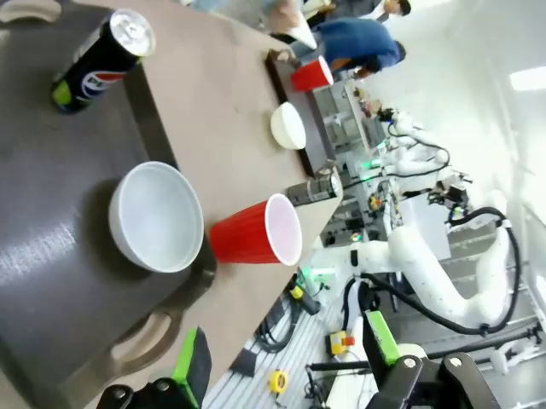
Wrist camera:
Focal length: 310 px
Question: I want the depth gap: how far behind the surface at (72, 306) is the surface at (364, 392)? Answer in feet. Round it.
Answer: My estimate is 3 feet.

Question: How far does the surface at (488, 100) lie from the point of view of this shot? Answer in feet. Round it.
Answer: I'd estimate 11 feet.

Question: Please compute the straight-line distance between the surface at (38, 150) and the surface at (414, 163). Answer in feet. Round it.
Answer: roughly 8 feet

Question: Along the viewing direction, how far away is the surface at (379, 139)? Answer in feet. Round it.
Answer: It's roughly 8 feet from the lens.

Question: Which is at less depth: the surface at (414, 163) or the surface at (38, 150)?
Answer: The surface at (38, 150), by the look of it.

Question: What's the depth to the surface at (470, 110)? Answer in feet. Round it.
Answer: 12 feet from the camera.

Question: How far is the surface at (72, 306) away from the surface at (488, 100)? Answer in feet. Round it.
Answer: I get 15 feet.

